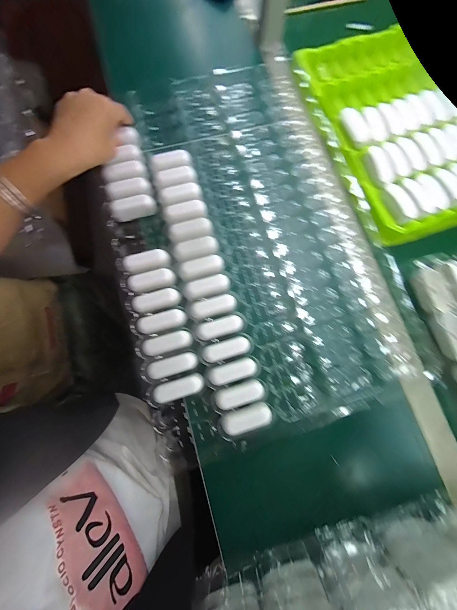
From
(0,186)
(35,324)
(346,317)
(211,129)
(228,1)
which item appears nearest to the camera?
(0,186)

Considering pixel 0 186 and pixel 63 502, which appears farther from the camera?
pixel 0 186

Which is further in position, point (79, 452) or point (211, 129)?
point (211, 129)

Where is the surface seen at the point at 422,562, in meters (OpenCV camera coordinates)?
(0.201, 0.267, 0.238)

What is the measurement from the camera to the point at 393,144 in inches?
14.72

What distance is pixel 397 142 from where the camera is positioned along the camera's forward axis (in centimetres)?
37.4

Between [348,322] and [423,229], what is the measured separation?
7.79 inches

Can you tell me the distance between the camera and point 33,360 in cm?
67.7

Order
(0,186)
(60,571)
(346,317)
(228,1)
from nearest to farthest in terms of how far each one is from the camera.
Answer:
1. (60,571)
2. (0,186)
3. (346,317)
4. (228,1)

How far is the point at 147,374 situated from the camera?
296 mm

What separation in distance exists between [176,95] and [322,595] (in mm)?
704

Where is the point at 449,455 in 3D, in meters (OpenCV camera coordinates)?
(0.310, 0.211, 0.322)

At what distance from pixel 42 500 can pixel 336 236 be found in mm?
454

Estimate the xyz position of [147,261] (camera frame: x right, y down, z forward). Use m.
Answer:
(-0.116, -0.063, 0.330)

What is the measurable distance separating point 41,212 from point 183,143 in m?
0.653

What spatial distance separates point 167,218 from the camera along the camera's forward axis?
342 mm

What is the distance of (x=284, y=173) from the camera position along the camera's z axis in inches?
15.39

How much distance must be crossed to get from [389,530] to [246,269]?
1.251 feet

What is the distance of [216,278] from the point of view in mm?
327

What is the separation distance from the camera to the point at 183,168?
0.359 metres

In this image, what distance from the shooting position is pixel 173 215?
34.3 cm

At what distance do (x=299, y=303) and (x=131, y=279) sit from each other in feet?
0.806

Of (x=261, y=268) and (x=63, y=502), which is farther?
(x=261, y=268)
